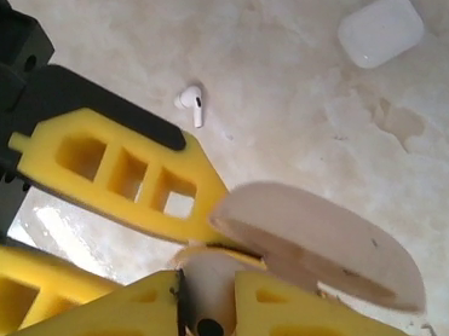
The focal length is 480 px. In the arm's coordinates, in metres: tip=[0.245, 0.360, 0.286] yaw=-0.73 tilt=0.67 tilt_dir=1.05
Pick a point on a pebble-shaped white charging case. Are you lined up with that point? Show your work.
Pebble-shaped white charging case: pixel (381, 30)
Where the gripper would land, going straight down: (209, 295)
Error right in the picture ≈ 0.093 m
Error up in the picture ≈ 0.150 m
Picture right, in the arm's axes = (cos(yaw), sin(yaw)) = (cos(-0.73), sin(-0.73)) = (0.745, -0.667)
Picture up, in the arm's axes = (-sin(yaw), cos(yaw)) = (0.667, 0.745)
Move = error right × picture right + error up × picture up = 0.093 × (0.745, -0.667) + 0.150 × (0.667, 0.745) = (0.169, 0.050) m
Target = tip + move = (0.245, 0.360) + (0.169, 0.050) = (0.414, 0.410) m
Distance to move = √(0.169² + 0.050²) = 0.176 m
Lined up (within 0.02 m)? 0.176 ≥ 0.02, so no
